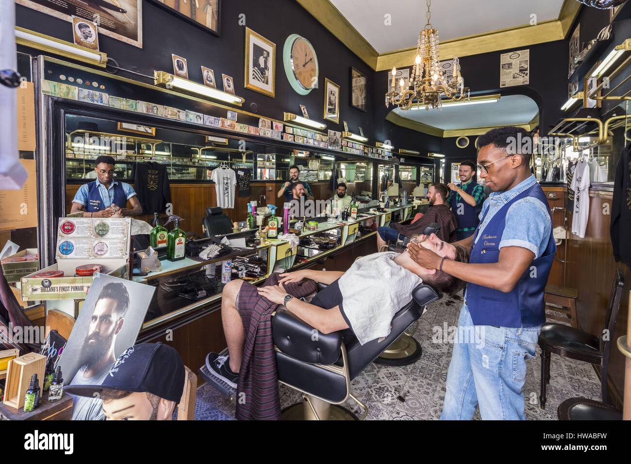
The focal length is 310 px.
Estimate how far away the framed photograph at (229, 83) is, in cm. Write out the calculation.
Edge pixels: (227, 75), (230, 93)
Physical size ≈ 17.6 cm
Size in the image = √((230 - 227)² + (93 - 75)²) = 18 px
Distance = focal length × physical size / size in the image = 310 × 17.6 / 18 = 303.1 cm
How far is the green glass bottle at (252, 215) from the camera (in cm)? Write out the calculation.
Edge pixels: (250, 202), (250, 229)
Physical size ≈ 29.5 cm
Size in the image = 229 - 202 = 27 px
Distance = focal length × physical size / size in the image = 310 × 29.5 / 27 = 338.7 cm
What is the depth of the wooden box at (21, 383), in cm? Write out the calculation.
Edge pixels: (28, 353), (20, 408)
Physical size ≈ 20.2 cm
Size in the image = √((28 - 20)² + (408 - 353)²) = 56 px
Distance = focal length × physical size / size in the image = 310 × 20.2 / 56 = 111.8 cm
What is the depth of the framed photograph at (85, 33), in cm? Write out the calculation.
Edge pixels: (73, 17), (98, 50)
Physical size ≈ 23.9 cm
Size in the image = √((98 - 73)² + (50 - 17)²) = 41 px
Distance = focal length × physical size / size in the image = 310 × 23.9 / 41 = 180.7 cm
